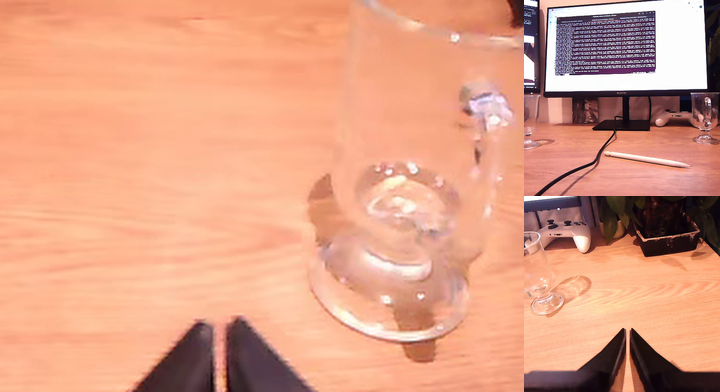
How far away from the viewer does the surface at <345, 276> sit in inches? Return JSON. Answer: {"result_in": 12.2}
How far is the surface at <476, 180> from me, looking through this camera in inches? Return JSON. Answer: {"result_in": 10.1}
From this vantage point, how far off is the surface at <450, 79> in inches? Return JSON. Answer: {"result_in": 9.1}
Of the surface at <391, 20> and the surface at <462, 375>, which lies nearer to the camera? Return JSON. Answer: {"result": "surface at <391, 20>"}
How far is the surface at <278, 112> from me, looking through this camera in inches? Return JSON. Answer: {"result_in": 15.6}
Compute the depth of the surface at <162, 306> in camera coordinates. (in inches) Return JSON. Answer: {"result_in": 11.6}
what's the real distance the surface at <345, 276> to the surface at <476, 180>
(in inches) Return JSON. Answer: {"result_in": 2.8}
